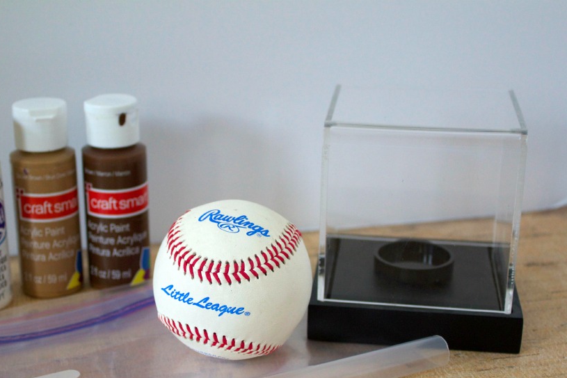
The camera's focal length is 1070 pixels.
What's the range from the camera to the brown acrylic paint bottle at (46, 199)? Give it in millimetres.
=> 577 millimetres
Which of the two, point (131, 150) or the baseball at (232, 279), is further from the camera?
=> Point (131, 150)
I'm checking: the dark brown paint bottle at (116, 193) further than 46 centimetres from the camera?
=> Yes
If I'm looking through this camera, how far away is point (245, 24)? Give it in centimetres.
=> 62.8 centimetres
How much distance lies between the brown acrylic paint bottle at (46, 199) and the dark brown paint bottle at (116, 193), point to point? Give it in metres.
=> 0.038 metres
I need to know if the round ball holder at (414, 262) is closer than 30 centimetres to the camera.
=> No
